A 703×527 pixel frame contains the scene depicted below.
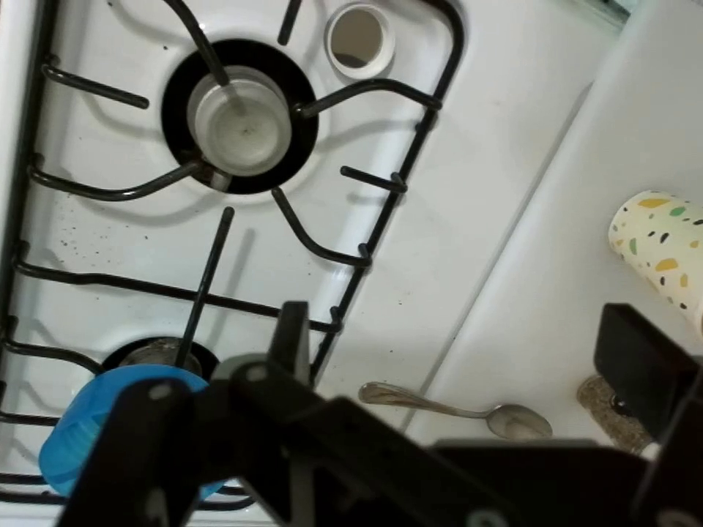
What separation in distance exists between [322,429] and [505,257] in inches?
14.61

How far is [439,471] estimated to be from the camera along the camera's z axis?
0.254 feet

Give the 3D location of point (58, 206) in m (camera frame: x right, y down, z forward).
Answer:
(-0.191, -0.037, 0.350)

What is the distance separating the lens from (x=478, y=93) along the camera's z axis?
1.212ft

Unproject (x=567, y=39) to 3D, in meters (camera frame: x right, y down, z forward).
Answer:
(0.147, -0.152, 0.367)

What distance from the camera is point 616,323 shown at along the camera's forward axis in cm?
14.8

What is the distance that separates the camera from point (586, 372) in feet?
1.701

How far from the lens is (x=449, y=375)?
479mm

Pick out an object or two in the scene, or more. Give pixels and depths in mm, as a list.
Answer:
- spoon [518, 423]: 508 mm

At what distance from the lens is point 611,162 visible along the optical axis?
415mm

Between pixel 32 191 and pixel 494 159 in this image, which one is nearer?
pixel 32 191

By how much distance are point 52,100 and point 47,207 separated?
0.070 meters

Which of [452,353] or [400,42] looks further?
[452,353]

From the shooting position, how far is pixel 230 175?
37.1cm

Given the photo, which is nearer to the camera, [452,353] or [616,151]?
[616,151]

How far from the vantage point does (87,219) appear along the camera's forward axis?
359mm

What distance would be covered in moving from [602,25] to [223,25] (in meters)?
0.253

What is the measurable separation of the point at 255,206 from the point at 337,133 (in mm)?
79
